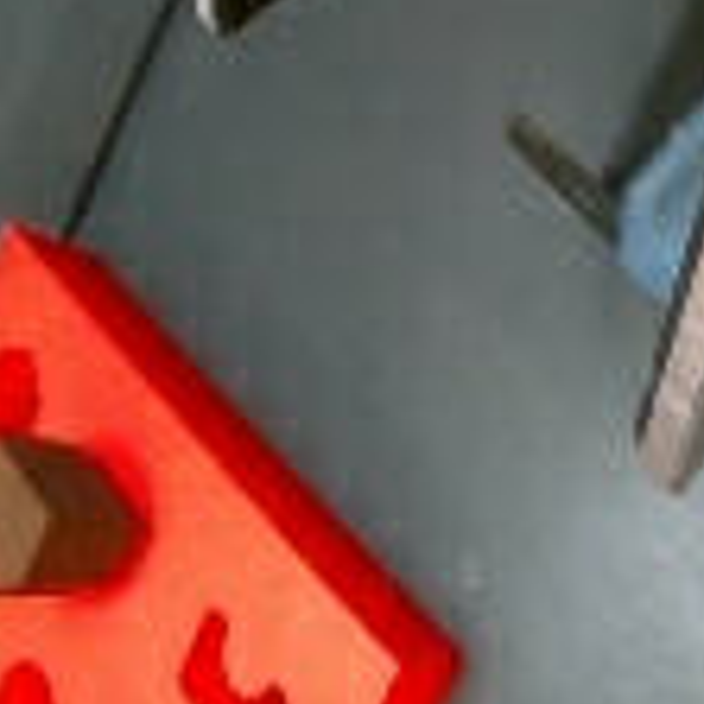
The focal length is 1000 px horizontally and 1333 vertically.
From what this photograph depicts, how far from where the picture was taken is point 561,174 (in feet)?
0.913

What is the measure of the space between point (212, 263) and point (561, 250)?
0.507 feet

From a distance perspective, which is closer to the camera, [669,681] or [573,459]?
[669,681]

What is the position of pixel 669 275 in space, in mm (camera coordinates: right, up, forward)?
(81, 15, 252)

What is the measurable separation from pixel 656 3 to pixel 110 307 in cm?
23.0

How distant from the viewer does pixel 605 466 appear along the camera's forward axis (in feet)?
1.077

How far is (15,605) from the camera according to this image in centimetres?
39.4

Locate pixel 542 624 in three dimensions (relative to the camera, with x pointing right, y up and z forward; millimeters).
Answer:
(65, -69, 333)

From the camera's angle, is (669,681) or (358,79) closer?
(669,681)

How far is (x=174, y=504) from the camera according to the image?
35.7 centimetres

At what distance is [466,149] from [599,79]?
0.052 metres

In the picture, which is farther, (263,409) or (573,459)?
(263,409)

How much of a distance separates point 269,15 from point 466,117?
0.103m

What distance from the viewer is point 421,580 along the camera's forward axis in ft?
1.177

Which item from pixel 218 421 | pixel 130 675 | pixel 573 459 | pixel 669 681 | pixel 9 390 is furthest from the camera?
pixel 9 390

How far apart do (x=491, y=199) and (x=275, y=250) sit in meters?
0.095

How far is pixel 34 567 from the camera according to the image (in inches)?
12.75

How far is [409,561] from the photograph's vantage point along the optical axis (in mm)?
362

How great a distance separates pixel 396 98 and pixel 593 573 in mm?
155

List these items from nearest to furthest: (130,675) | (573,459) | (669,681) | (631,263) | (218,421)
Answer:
(631,263) < (669,681) < (573,459) < (130,675) < (218,421)

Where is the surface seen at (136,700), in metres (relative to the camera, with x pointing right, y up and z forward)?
(-0.077, -0.094, 0.356)

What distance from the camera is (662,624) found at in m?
0.313

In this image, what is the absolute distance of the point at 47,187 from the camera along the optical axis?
0.460 metres
